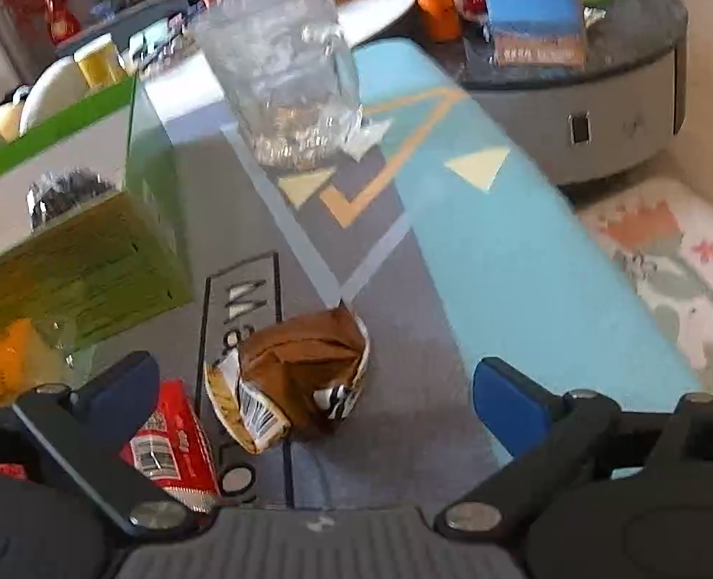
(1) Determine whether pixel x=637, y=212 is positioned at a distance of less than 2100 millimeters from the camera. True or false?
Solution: true
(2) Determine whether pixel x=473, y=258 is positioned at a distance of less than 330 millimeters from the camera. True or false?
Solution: true
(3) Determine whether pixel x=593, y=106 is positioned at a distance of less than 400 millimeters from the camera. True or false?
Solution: false
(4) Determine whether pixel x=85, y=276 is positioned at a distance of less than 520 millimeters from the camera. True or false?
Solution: true
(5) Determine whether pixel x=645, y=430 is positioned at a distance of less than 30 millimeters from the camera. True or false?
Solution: false
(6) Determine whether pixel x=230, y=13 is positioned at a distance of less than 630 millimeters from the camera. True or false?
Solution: true
